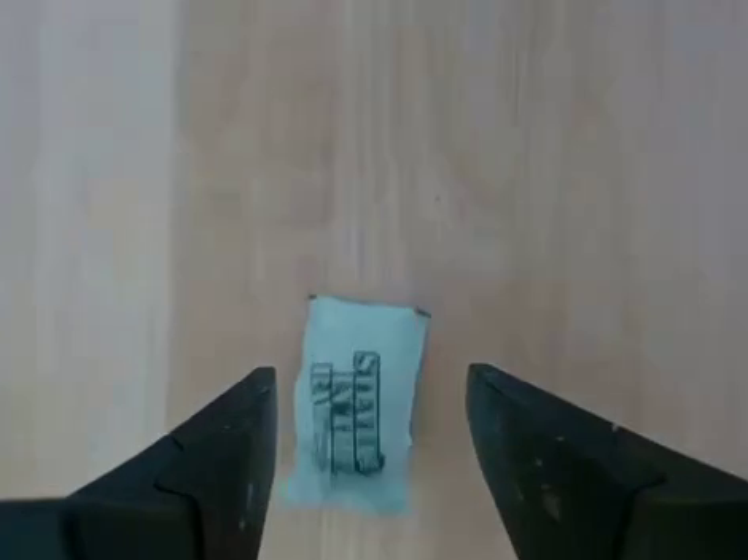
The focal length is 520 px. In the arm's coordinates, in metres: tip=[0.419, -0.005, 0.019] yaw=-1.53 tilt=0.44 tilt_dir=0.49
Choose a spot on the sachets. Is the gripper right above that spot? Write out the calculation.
Sachets: pixel (354, 406)
Going straight down, the gripper lands at: (377, 372)
Error right in the image: about -0.006 m
Error up in the image: about -0.009 m
Image right, in the arm's axes = (cos(yaw), sin(yaw)) = (cos(-1.53), sin(-1.53)) = (0.041, -0.999)
Image up, in the arm's axes = (-sin(yaw), cos(yaw)) = (0.999, 0.041)
Move = error right * image right + error up * image up = -0.006 * (0.041, -0.999) + (-0.009) * (0.999, 0.041) = (-0.009, 0.006) m
New position = tip + move = (0.419, -0.005) + (-0.009, 0.006) = (0.410, 0.001) m
Length of the move = sqrt((-0.009)^2 + 0.006^2) = 0.011 m
Lined up (within 0.02 m)? 0.011 < 0.02, so yes
